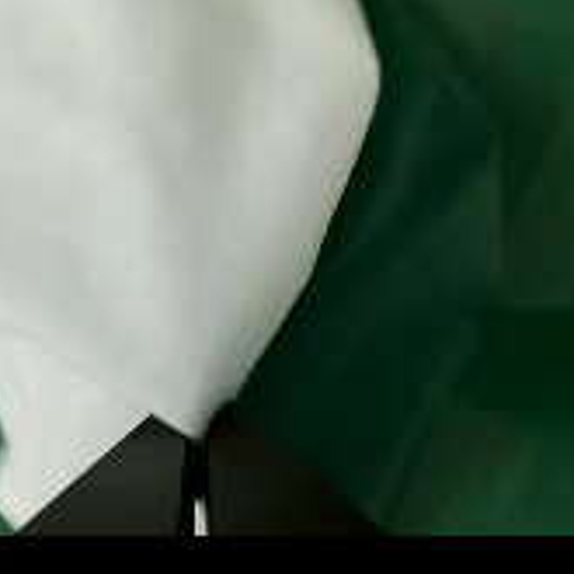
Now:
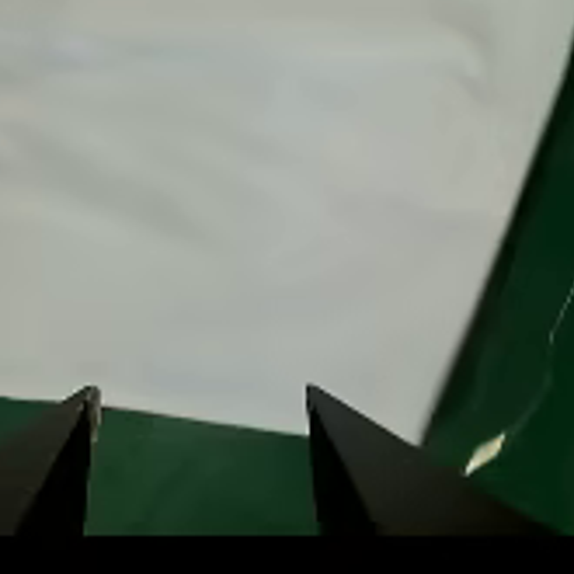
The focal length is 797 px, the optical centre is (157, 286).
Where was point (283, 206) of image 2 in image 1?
out of view
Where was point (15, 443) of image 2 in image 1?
on the gripper
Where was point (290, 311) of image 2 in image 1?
out of view
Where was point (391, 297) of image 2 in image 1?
out of view
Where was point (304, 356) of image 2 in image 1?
out of view
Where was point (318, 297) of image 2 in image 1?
out of view
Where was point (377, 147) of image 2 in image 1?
out of view
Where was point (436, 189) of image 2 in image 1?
out of view
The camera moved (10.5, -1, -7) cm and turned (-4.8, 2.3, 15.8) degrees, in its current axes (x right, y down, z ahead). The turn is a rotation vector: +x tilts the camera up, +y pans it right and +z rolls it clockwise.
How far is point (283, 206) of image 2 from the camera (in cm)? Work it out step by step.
Same point in image 1: out of view, so can't triangulate
Depth by eye ~ 30.8 cm
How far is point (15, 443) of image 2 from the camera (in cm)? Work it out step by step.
Same point in image 1: it moves with the camera, so can't triangulate
Depth by eye ~ 13.7 cm
